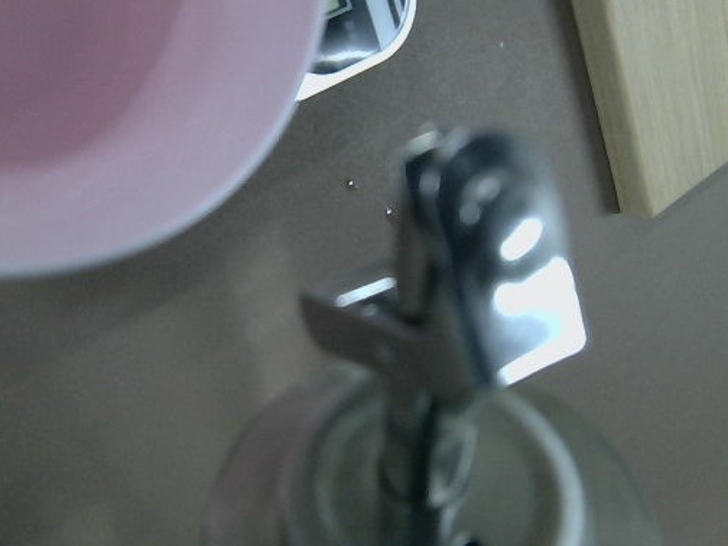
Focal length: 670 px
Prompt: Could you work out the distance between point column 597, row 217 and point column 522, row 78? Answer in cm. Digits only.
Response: 7.6

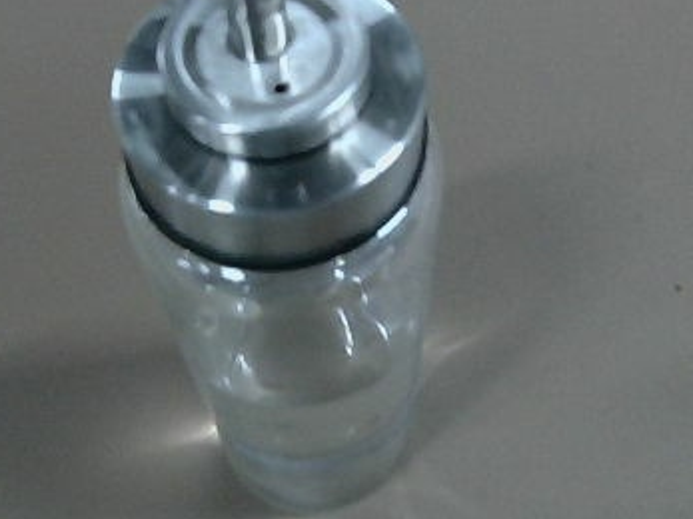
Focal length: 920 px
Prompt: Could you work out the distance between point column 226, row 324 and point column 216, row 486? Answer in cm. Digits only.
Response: 13.0

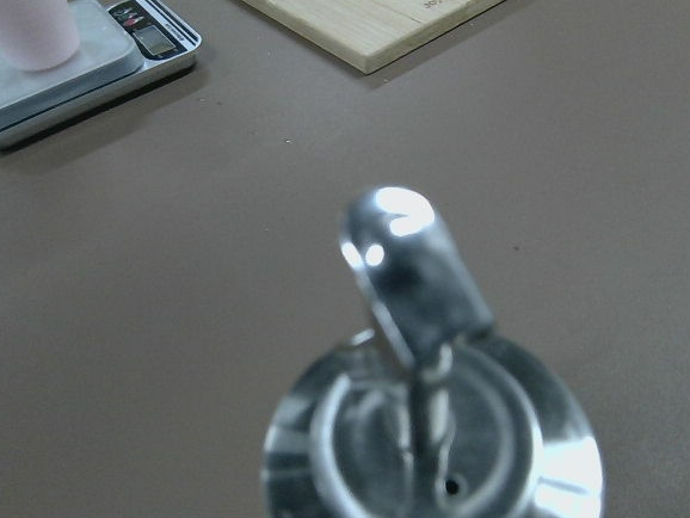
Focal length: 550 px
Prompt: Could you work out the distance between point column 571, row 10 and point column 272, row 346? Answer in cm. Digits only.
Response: 39.1

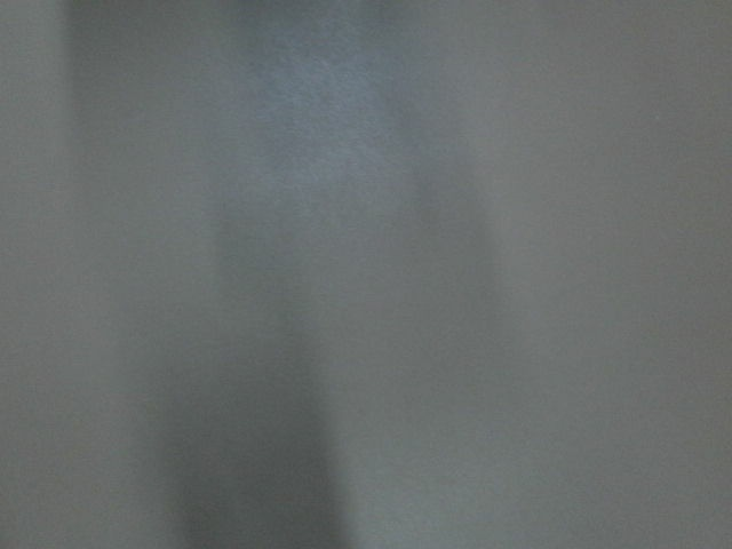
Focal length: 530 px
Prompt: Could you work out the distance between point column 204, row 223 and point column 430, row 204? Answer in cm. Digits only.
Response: 14.1

